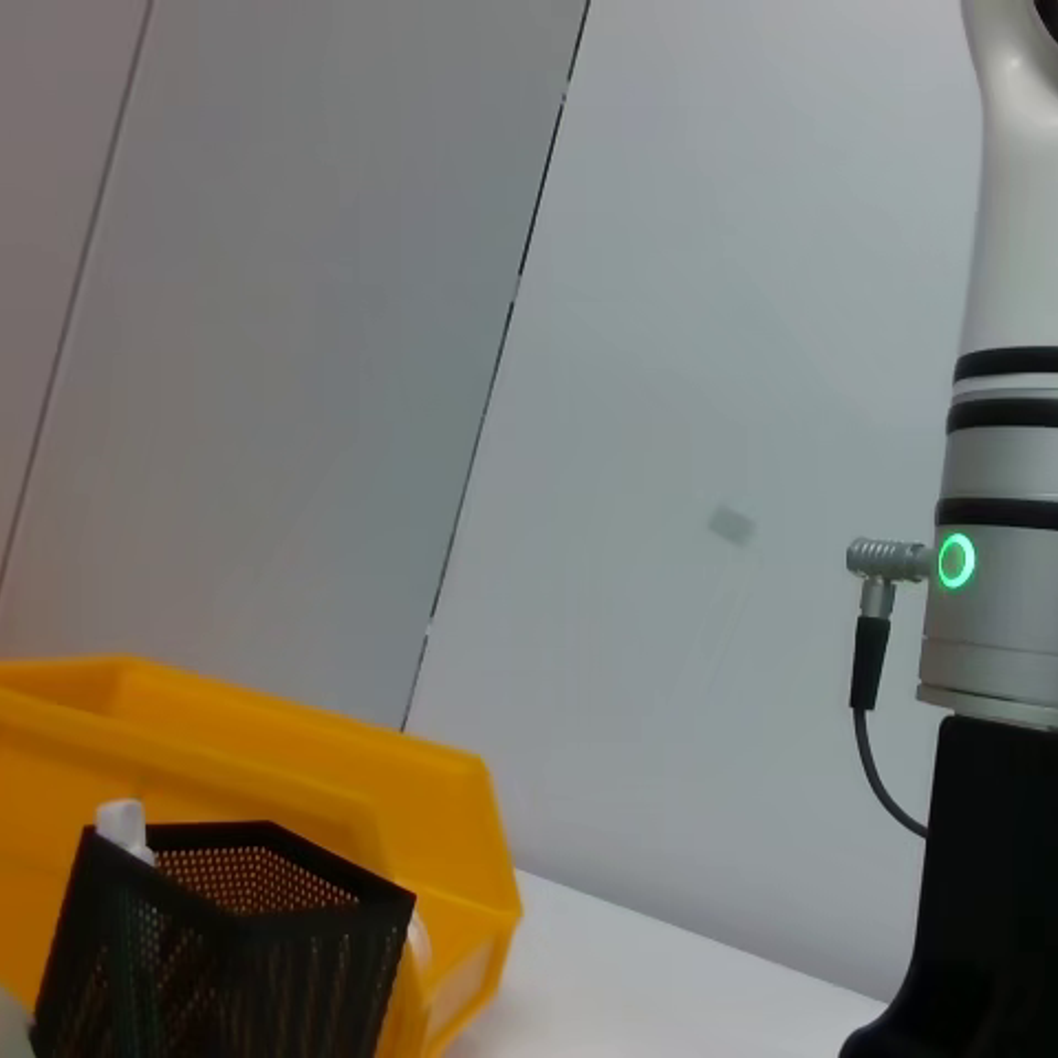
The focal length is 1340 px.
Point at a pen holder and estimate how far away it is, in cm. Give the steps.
Position in the image: (214, 937)
Edges: (53, 935), (403, 949)
Size in pixels = sqrt((403 - 53)^2 + (949 - 935)^2) = 350 px
Actual size: about 9.8 cm
Distance from the camera = focal length * actual size / size in pixels = 1340 * 9.8 / 350 = 37.5 cm
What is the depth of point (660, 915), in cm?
90.7
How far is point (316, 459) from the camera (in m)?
0.789
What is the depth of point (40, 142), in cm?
55.4
